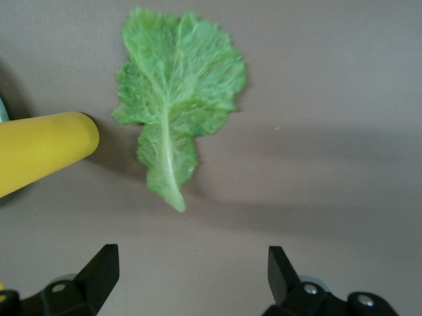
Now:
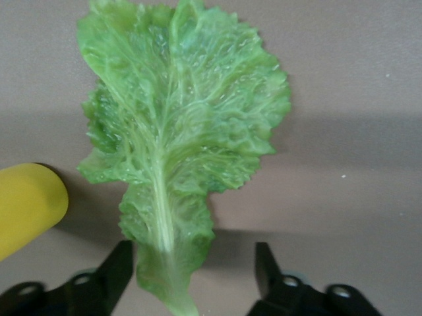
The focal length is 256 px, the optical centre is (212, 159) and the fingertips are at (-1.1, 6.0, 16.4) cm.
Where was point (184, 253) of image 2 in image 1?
[178, 169]
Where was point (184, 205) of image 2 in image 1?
[179, 141]
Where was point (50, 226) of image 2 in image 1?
[88, 154]
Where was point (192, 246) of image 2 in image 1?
[183, 166]
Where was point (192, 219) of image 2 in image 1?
[183, 150]
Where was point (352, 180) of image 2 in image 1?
[283, 130]
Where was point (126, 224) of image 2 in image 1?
[141, 151]
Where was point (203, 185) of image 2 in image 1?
[191, 129]
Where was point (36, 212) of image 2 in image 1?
[82, 141]
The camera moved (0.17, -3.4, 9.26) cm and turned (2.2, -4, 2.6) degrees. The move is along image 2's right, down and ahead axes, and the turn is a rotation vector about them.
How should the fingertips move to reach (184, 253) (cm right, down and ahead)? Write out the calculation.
Same point in image 1: (178, 169)
Lens distortion: small
Without the rotation = (178, 169) rotated by (-2.2, 4, -2.6) degrees = (197, 180)
Parallax in y = 180 − 253 = -73 px
Pixels from centre = 180 − 159 = 21 px
Depth = (focal length × move down − pixels from centre × move ahead) ÷ parallax = (256 × (-3.4) − 21 × 9.26) ÷ (-73) = (-870.4 − 194.46) ÷ (-73) = -1064.86 ÷ (-73) = 14.6 cm
Right of the camera = (x − centre x) × depth ÷ focal length = (184 − 212) × 14.6 ÷ 256 = -1.6 cm
Down from the camera = (y − centre y) × depth ÷ focal length = (253 − 159) × 14.6 ÷ 256 = 5.4 cm
Offset = (right, down, depth) − fingertips = (-1.6, 5.4, 14.6) − (-1.1, 6.0, 16.4) = (-0.5, -0.6, -1.8) cm
If I closed now, would that point be between the fingertips? yes
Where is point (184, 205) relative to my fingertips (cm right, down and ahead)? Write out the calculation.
Same point in image 1: (179, 141)
Lens distortion: small
Without the rotation = (179, 141) rotated by (-2.2, 4, -2.6) degrees = (197, 152)
Parallax in y = 152 − 205 = -53 px
Pixels from centre = 152 − 159 = -7 px
Depth = (focal length × move down − pixels from centre × move ahead) ÷ parallax = (256 × (-3.4) − (-7) × 9.26) ÷ (-53) = (-870.4 − (-64.82)) ÷ (-53) = -805.58 ÷ (-53) = 15.2 cm
Right of the camera = (x − centre x) × depth ÷ focal length = (184 − 212) × 15.2 ÷ 256 = -1.7 cm
Down from the camera = (y − centre y) × depth ÷ focal length = (205 − 159) × 15.2 ÷ 256 = 2.7 cm
Offset = (right, down, depth) − fingertips = (-1.7, 2.7, 15.2) − (-1.1, 6.0, 16.4) = (-0.6, -3.3, -1.2) cm
If I closed now, would that point be between the fingertips? no
